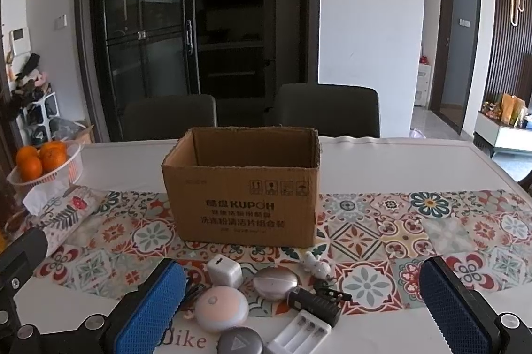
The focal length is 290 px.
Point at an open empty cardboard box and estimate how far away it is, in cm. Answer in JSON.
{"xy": [245, 198], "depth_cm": 41.4}
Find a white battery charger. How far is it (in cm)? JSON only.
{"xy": [299, 338], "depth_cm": 32.2}
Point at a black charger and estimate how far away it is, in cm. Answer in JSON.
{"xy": [316, 303], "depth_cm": 34.6}
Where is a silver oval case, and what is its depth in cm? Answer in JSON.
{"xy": [276, 282], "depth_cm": 37.6}
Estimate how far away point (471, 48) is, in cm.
296.2
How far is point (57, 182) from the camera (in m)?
0.450
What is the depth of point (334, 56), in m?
1.511
